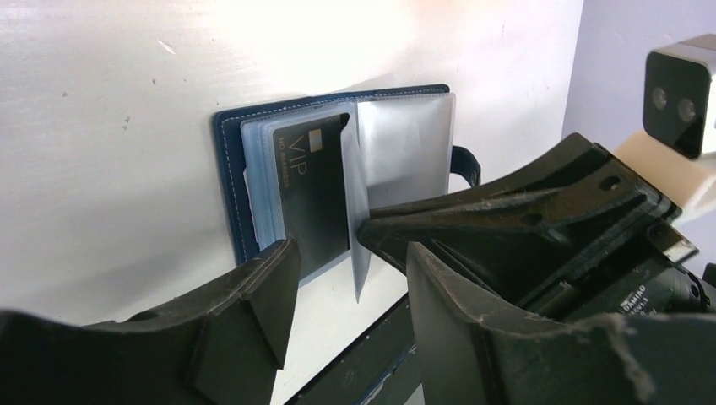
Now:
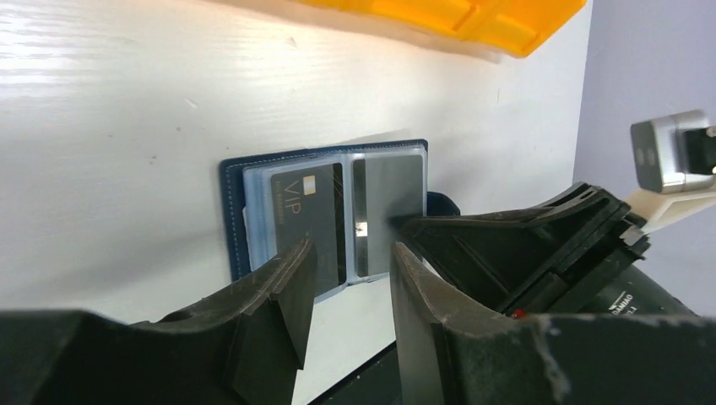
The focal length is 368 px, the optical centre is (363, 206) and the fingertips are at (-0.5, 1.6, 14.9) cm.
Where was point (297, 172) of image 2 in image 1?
[302, 126]
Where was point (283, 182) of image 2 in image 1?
[286, 138]
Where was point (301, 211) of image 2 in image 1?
[308, 171]
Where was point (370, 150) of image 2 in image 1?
[382, 98]
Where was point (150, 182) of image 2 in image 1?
[128, 148]
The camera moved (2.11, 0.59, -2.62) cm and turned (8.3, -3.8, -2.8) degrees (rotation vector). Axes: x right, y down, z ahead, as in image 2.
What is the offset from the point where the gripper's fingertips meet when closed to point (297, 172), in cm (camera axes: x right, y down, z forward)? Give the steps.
Match in image 1: (302, 126)
Lens distortion: small
With the camera's turn undone = (302, 126) rotated by (-8.3, 3.8, 2.8) degrees = (330, 179)
Shift in x = 330 - 297 = 33 px
Pixels from centre = 330 - 363 = -33 px
Depth = (focal length × move right - pixels from centre × move ahead) / shift = (368 × 2.11 - (-33) × (-2.62)) / 33 = (776.48 - 86.46) / 33 = 690.02 / 33 = 20.9 cm
Right of the camera = (x - centre x) × depth / focal length = (297 - 363) × 20.9 / 368 = -3.7 cm
Down from the camera = (y - centre y) × depth / focal length = (172 - 206) × 20.9 / 368 = -1.9 cm
From the fingertips = (right, down, depth) - fingertips = (-3.7, -1.9, 20.9) - (-0.5, 1.6, 14.9) = (-3.2, -3.5, 6.0) cm
Between the fingers? no
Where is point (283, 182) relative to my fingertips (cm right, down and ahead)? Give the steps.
Match in image 1: (286, 138)
Lens distortion: small
With the camera's turn undone = (286, 138) rotated by (-8.3, 3.8, 2.8) degrees = (314, 190)
Shift in x = 314 - 283 = 31 px
Pixels from centre = 314 - 363 = -49 px
Depth = (focal length × move right - pixels from centre × move ahead) / shift = (368 × 2.11 - (-49) × (-2.62)) / 31 = (776.48 - 128.38) / 31 = 648.1 / 31 = 20.9 cm
Right of the camera = (x - centre x) × depth / focal length = (283 - 363) × 20.9 / 368 = -4.5 cm
Down from the camera = (y - centre y) × depth / focal length = (182 - 206) × 20.9 / 368 = -1.4 cm
From the fingertips = (right, down, depth) - fingertips = (-4.5, -1.4, 20.9) - (-0.5, 1.6, 14.9) = (-4.0, -3.0, 6.0) cm
Between the fingers? no
